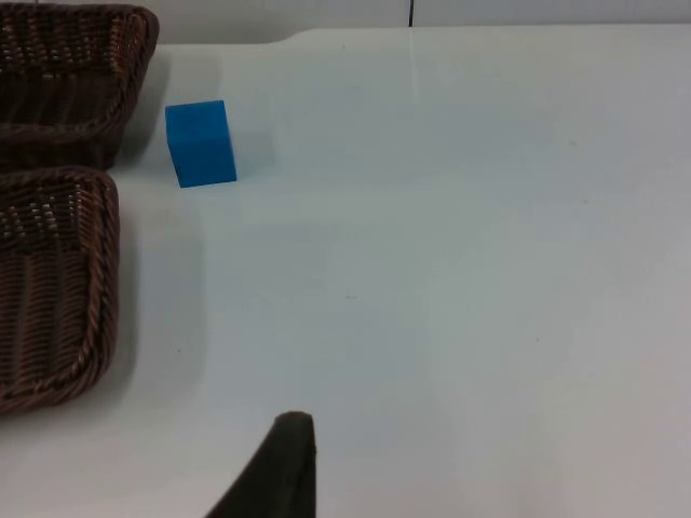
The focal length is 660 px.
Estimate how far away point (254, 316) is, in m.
0.474
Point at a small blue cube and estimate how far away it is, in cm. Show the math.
Location: (202, 144)
Opposite edges: (194, 102), (205, 185)
Size in the image = sqrt((205 - 194)**2 + (185 - 102)**2) = 84 px
True size ~ 6.8 cm
Distance from the camera = focal length * true size / size in the image = 660 * 6.8 / 84 = 53.4 cm
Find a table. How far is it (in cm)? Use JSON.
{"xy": [454, 239], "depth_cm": 52.1}
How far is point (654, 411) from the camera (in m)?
0.422
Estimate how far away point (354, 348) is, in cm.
45.6
